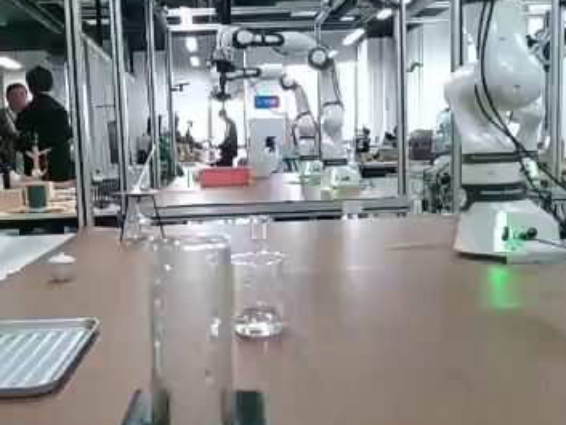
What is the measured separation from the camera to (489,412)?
55.9 centimetres

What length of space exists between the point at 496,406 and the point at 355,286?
0.49m

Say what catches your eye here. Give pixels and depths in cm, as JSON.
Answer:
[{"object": "test tube", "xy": [193, 342], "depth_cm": 13.0}]

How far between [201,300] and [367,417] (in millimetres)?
462

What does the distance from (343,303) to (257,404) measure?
0.81m

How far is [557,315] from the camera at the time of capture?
0.86 metres

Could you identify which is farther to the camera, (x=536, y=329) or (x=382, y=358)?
(x=536, y=329)

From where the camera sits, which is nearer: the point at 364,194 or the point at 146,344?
the point at 146,344

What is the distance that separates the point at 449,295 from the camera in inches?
38.52

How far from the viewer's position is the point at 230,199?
9.106ft

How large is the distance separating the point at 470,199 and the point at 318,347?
0.68 metres

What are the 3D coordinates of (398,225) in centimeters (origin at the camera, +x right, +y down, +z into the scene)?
(32.0, 3.6, 177.5)

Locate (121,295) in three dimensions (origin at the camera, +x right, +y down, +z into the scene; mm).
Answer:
(-273, 140, 1028)

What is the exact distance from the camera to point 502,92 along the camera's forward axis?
1.18 m

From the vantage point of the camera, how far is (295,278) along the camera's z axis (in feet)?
3.68

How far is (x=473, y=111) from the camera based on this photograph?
1.29 meters

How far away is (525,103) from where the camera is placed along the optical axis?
119.1 cm

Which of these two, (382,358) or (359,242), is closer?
(382,358)
